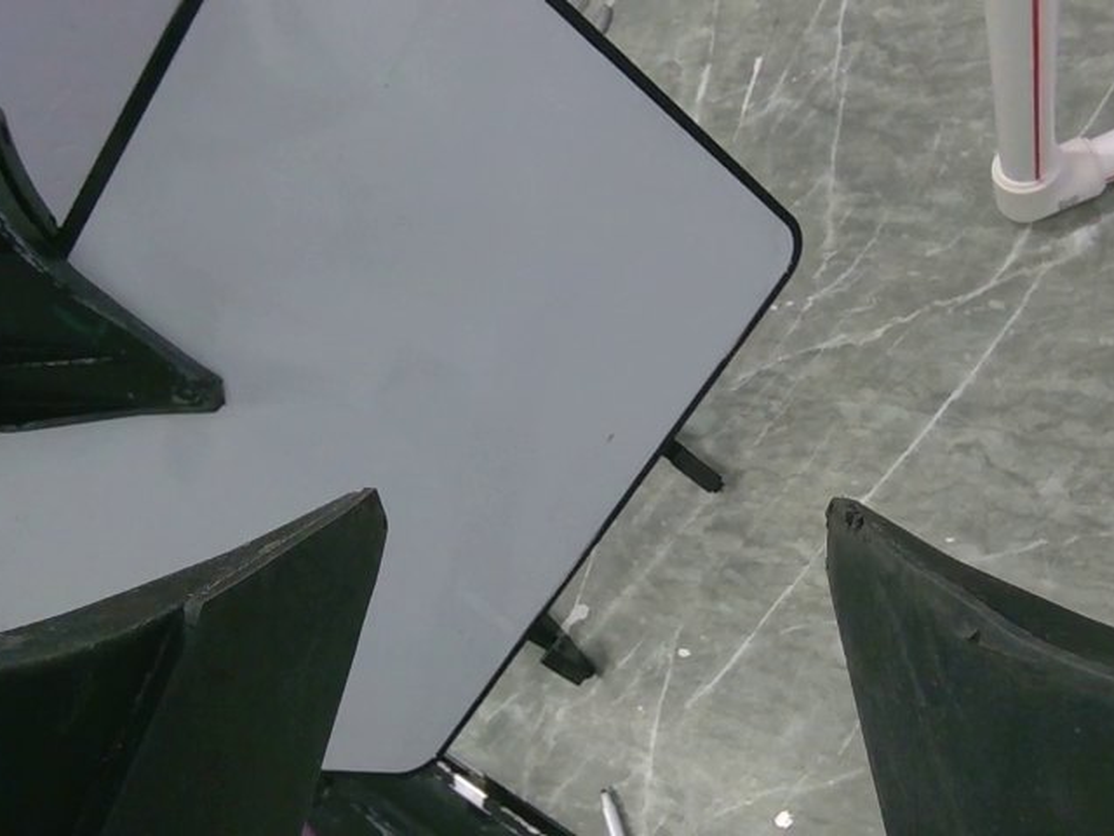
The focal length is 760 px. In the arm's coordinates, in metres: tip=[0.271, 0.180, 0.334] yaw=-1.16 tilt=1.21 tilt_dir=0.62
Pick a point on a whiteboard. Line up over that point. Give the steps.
Whiteboard: at (422, 225)
Where the gripper would land: (902, 593)
Gap right in the image ≈ -0.129 m
Gap up in the image ≈ 0.138 m
Image right, in the arm's axes = (cos(yaw), sin(yaw)) = (cos(-1.16), sin(-1.16)) = (0.399, -0.917)
Image up, in the arm's axes = (-sin(yaw), cos(yaw)) = (0.917, 0.399)
Move = gap right * image right + gap up * image up = -0.129 * (0.399, -0.917) + 0.138 * (0.917, 0.399) = (0.075, 0.173) m
Goal = tip + move = (0.271, 0.180) + (0.075, 0.173) = (0.346, 0.353) m
Length of the move = sqrt(0.075^2 + 0.173^2) = 0.189 m
Already lined up (within 0.02 m)? 0.189 >= 0.02, so no
